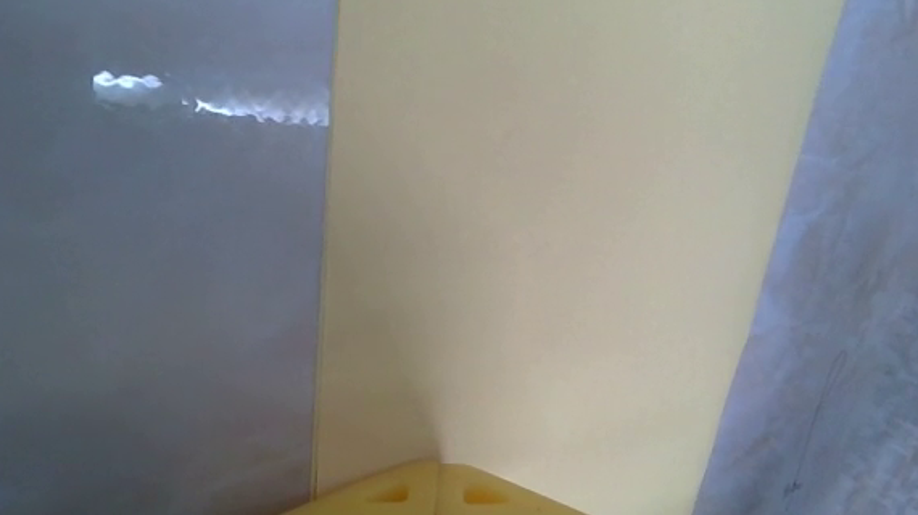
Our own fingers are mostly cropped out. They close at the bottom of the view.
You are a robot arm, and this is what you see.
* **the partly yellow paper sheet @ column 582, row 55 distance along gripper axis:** 2 cm
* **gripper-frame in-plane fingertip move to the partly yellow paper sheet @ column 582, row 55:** right by 2 cm, up by 6 cm
